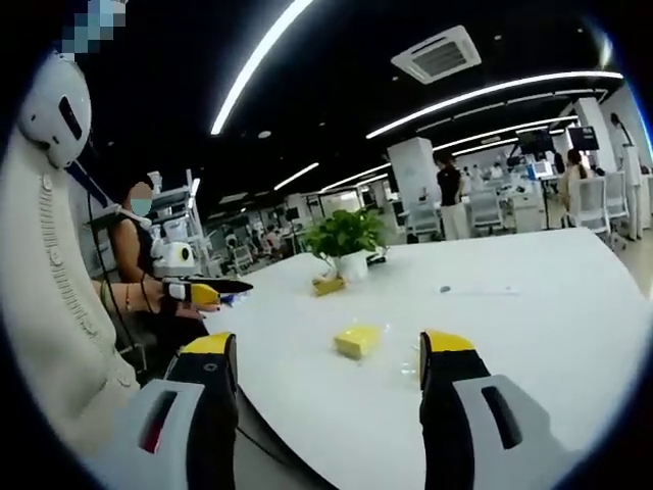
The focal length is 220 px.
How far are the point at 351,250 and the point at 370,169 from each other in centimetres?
492.8

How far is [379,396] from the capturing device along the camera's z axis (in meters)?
0.301

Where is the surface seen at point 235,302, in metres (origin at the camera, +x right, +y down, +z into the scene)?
(-0.517, 0.341, 1.095)

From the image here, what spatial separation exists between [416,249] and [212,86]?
8.599ft

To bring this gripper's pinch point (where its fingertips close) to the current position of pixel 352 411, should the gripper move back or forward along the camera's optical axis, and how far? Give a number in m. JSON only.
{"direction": "forward", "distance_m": 0.153}

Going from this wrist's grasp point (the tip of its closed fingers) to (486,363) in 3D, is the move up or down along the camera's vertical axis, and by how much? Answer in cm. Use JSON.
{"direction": "down", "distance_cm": 16.7}

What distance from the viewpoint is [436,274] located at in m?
0.751

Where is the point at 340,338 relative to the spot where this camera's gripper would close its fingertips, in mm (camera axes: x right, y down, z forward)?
(18, 170, 338)

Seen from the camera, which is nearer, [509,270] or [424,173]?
[509,270]

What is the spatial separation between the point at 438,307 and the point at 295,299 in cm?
61.4

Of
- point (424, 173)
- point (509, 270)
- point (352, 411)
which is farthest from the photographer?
point (424, 173)

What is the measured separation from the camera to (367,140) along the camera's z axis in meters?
4.738

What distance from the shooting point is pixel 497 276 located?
53.5 cm

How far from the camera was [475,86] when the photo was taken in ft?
7.728

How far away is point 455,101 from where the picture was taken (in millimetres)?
2876

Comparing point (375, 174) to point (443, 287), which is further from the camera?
point (375, 174)

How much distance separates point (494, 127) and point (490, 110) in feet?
2.288

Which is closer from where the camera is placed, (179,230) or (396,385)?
(396,385)

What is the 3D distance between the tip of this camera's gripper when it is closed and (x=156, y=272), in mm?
356

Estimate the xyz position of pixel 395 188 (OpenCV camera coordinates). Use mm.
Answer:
(1770, -1398, 5319)

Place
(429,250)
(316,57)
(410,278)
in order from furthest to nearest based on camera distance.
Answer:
1. (316,57)
2. (429,250)
3. (410,278)

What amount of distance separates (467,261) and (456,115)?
210.29 inches

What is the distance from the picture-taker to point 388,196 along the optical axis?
17.701ft

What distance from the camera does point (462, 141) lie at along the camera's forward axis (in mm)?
4666

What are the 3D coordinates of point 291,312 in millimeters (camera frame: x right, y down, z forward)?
(-141, 275, 796)

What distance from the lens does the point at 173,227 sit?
79.61 inches

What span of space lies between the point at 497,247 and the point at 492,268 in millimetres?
242
